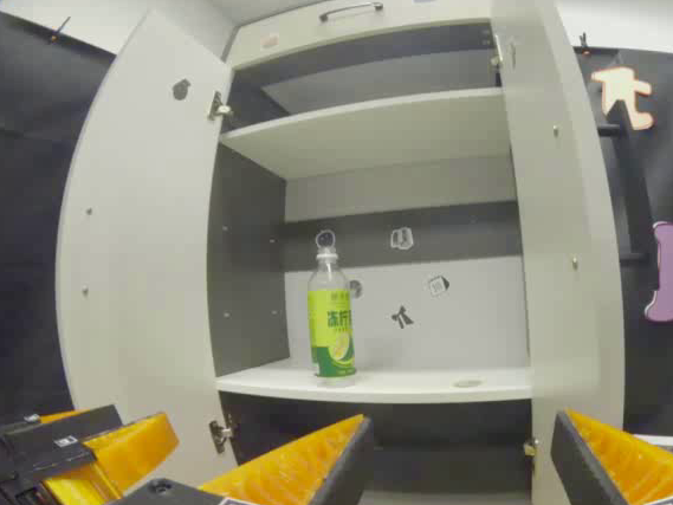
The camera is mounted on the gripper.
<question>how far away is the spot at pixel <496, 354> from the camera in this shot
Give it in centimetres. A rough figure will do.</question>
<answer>67 centimetres, roughly.</answer>
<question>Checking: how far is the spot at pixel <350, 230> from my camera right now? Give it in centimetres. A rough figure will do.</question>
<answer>Estimated at 80 centimetres.</answer>
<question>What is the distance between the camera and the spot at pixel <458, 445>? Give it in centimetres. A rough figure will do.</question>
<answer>Maybe 66 centimetres.</answer>
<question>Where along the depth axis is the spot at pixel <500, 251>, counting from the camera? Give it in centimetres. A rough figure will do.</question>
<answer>68 centimetres from the camera.</answer>
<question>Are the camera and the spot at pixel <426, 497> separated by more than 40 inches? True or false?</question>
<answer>False.</answer>
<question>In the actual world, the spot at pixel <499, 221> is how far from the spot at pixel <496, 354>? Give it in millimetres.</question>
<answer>It's about 303 millimetres.</answer>
